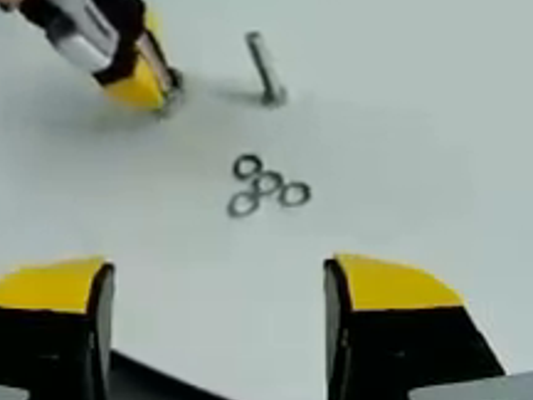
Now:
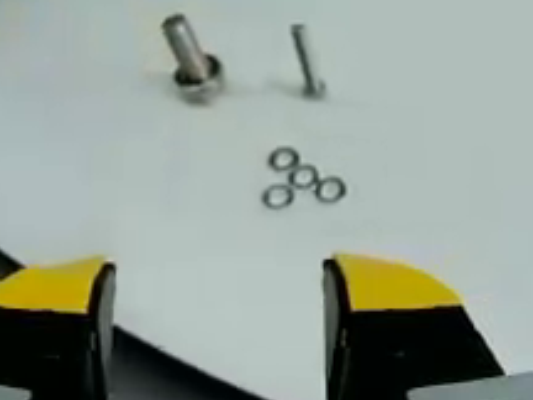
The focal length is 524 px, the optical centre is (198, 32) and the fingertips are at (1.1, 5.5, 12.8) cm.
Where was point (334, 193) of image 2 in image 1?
[298, 197]
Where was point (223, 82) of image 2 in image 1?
[184, 94]
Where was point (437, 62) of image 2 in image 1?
[396, 62]
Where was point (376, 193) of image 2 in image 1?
[339, 197]
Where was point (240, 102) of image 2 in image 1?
[201, 112]
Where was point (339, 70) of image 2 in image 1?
[298, 75]
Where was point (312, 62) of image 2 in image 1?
[270, 69]
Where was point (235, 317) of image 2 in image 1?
[215, 327]
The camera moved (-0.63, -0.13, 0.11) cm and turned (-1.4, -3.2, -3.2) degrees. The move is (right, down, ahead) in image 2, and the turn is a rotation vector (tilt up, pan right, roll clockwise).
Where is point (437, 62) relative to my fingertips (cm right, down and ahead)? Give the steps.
In image 1: (396, 62)
Lens distortion: too large to triangulate
Estimated depth: about 33.1 cm
Right of the camera: about 16.4 cm
Down from the camera: about 2.1 cm
From the fingertips = (right, down, depth) - fingertips = (16.4, 2.1, 33.1) - (1.1, 5.5, 12.8) = (15.3, -3.4, 20.3) cm
Between the fingers? no
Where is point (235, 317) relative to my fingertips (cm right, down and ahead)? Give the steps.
In image 1: (215, 327)
Lens distortion: too large to triangulate
Estimated depth: about 24.8 cm
Right of the camera: about 2.0 cm
Down from the camera: about 15.1 cm
From the fingertips = (right, down, depth) - fingertips = (2.0, 15.1, 24.8) - (1.1, 5.5, 12.8) = (0.9, 9.6, 12.0) cm
Between the fingers? no
